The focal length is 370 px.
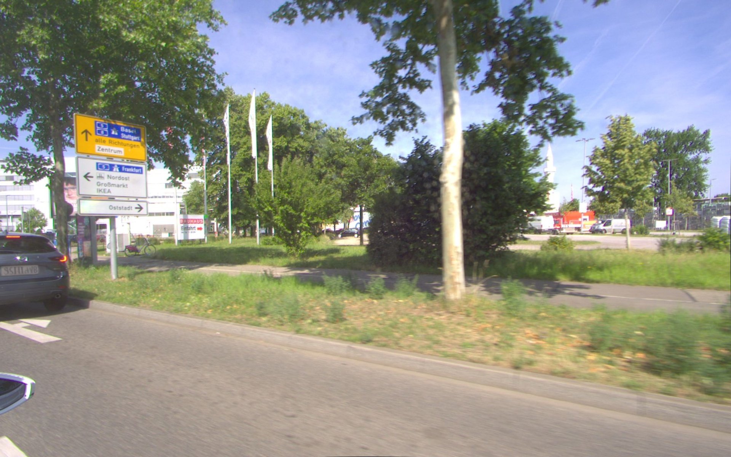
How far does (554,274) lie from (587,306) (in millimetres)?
3701

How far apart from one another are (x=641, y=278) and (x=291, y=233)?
46.1 ft

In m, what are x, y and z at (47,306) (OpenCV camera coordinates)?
(-7.26, 1.56, 8.51)

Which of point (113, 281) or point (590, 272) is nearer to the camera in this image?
point (590, 272)

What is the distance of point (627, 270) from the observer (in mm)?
10424

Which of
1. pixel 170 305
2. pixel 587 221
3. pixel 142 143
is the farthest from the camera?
pixel 587 221

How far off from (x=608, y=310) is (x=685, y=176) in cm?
9791

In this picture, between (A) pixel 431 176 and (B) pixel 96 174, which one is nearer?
(B) pixel 96 174

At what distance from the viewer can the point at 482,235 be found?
41.7ft

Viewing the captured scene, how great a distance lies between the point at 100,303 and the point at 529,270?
1125 centimetres

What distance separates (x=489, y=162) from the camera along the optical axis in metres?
12.5

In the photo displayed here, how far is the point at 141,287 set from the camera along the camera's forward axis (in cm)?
988

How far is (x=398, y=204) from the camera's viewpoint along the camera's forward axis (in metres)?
14.6

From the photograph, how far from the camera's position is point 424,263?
13872 mm

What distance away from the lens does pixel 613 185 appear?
17929 millimetres

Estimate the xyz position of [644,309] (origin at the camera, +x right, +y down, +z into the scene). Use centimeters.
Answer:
(529, 135, 708)

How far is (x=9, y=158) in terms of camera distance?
13.1 metres

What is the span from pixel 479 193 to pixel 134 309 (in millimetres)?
9713

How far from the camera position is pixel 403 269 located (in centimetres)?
1364

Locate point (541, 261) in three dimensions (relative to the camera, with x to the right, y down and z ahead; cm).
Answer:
(601, 87, 1282)

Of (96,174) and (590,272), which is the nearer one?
(590,272)

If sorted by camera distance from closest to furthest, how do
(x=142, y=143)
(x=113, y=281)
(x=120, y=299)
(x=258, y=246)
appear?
1. (x=120, y=299)
2. (x=113, y=281)
3. (x=142, y=143)
4. (x=258, y=246)

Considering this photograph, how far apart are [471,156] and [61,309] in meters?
11.5
